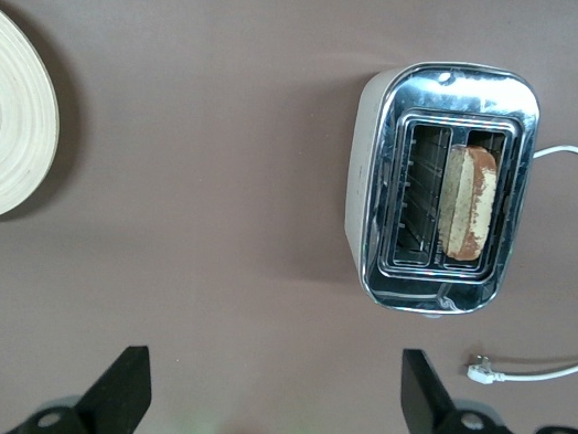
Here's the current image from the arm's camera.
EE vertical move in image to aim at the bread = up
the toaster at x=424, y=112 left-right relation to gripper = right
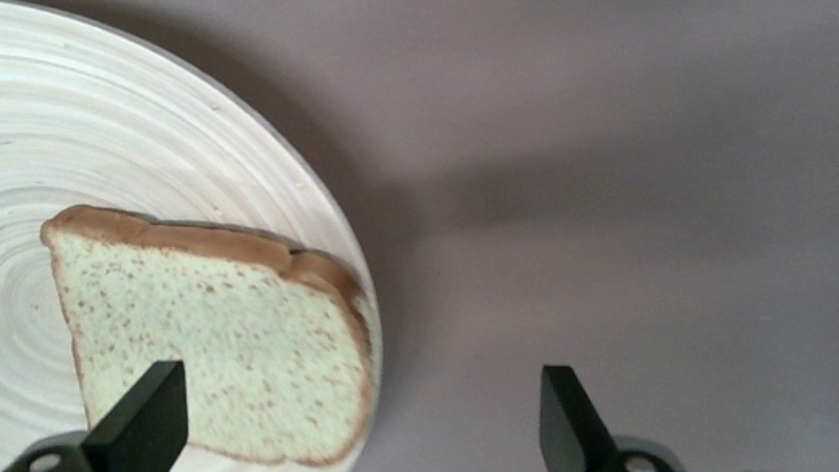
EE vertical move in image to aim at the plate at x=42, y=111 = up
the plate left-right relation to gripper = left
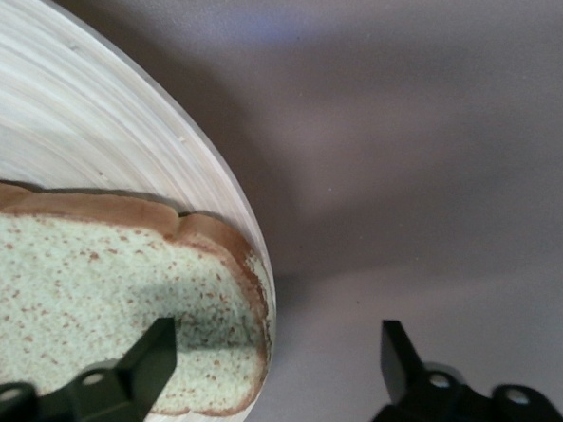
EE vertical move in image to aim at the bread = up
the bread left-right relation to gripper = left
